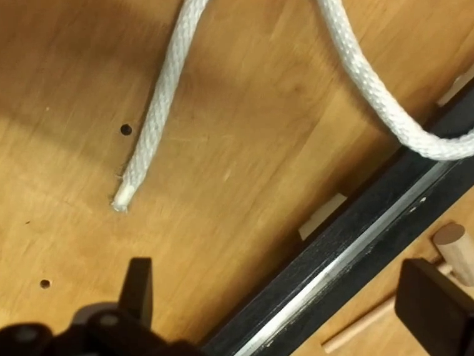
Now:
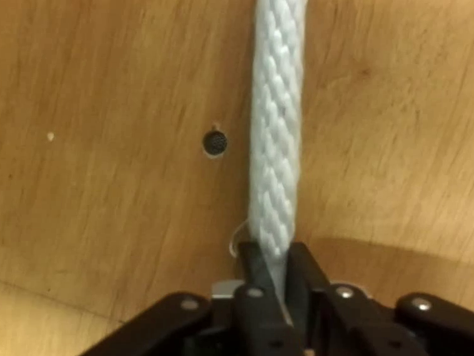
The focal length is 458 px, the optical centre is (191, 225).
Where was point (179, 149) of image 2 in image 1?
[109, 130]
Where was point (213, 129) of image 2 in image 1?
[126, 124]
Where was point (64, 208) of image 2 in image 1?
[47, 145]
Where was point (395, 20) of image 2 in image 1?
[207, 100]
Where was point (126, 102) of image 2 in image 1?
[88, 103]
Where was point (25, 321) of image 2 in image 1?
[15, 196]
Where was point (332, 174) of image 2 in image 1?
[172, 155]
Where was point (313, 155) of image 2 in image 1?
[166, 145]
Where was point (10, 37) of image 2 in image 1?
[34, 56]
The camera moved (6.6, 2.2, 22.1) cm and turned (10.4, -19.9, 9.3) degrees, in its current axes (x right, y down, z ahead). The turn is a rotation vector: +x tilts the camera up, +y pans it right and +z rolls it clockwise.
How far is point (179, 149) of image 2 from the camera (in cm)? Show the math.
Match in image 1: (109, 130)
Lens distortion: small
With the camera's turn undone = (109, 130) rotated by (-10.4, 19.9, -9.3) degrees = (262, 216)
Parallax in x = 262 - 179 = 83 px
Pixels from centre = 262 - 191 = 71 px
Depth = (focal length × move right - pixels from centre × move ahead) / parallax = (458 × 6.6 - 71 × 22.1) / 83 = (3022.8 - 1569.1) / 83 = 1453.7 / 83 = 17.5 cm
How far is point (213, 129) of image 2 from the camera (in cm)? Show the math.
Match in image 1: (126, 124)
Lens distortion: small
With the camera's turn undone = (126, 124) rotated by (-10.4, 19.9, -9.3) degrees = (278, 207)
Parallax in y = 207 - 129 = 78 px
Pixels from centre = 207 - 225 = -18 px
Depth = (focal length × move down - pixels from centre × move ahead) / parallax = (458 × 2.2 - (-18) × 22.1) / 78 = (1007.6 - (-397.8)) / 78 = 1405.4 / 78 = 18.0 cm
